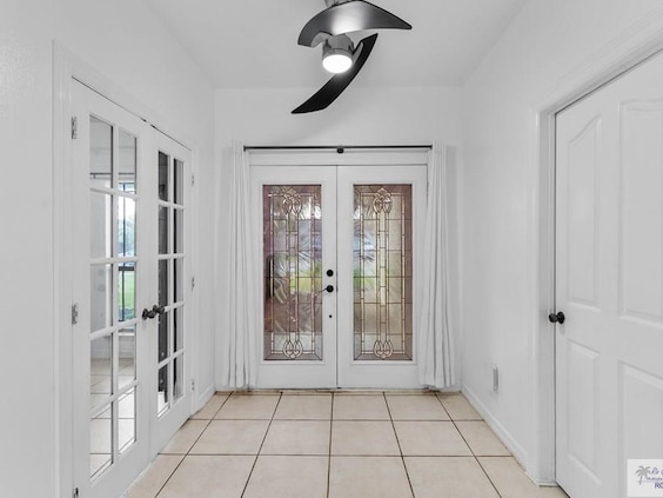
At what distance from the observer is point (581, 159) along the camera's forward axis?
192cm

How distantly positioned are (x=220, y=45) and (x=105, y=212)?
1534 millimetres

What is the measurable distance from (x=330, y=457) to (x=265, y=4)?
2.68m

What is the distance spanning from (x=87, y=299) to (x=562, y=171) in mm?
2384

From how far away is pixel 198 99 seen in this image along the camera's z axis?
10.4 feet

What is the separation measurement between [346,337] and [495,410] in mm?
1336

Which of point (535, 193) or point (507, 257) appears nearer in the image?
point (535, 193)

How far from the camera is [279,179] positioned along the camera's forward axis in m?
3.57

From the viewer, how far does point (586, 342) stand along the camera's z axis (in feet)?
6.20

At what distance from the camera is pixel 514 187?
97.1 inches

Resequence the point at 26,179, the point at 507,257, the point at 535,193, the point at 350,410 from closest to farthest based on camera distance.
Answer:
the point at 26,179 → the point at 535,193 → the point at 507,257 → the point at 350,410

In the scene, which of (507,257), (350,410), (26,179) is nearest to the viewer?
(26,179)

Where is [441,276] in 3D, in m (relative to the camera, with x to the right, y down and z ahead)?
(0.93, 0.23, 3.40)

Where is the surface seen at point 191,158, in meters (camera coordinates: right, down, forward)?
(-1.05, -0.68, 3.04)

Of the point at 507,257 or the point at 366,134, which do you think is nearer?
the point at 507,257

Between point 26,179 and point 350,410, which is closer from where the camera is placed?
point 26,179

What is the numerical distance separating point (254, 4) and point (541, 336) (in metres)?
2.46

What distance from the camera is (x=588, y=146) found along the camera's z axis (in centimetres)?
186

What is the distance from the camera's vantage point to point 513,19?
2.47m

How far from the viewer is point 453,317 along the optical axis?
347 cm

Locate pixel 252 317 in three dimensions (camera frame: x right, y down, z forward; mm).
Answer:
(-680, 587, 3480)

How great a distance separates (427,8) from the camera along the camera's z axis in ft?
7.75

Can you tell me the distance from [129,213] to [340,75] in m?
1.53
